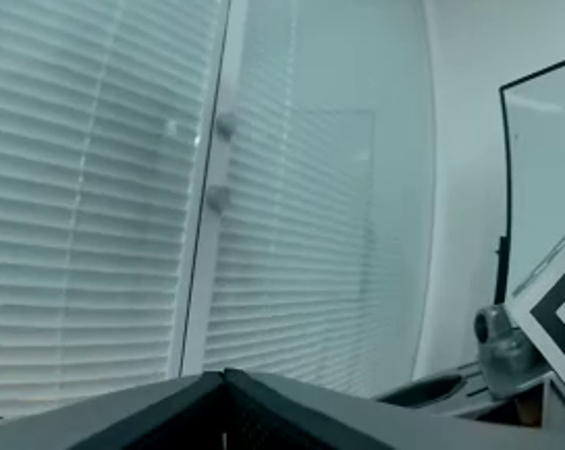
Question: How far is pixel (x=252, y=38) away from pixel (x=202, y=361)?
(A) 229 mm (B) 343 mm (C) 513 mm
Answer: C

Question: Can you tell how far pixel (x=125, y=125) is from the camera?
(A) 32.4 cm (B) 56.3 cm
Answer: A

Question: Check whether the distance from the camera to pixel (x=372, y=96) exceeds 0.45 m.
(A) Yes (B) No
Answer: A

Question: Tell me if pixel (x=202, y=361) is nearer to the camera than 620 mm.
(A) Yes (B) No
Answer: A

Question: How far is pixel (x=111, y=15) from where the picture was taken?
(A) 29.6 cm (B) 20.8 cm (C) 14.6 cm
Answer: A

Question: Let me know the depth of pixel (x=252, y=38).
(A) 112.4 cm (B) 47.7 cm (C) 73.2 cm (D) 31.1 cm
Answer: B

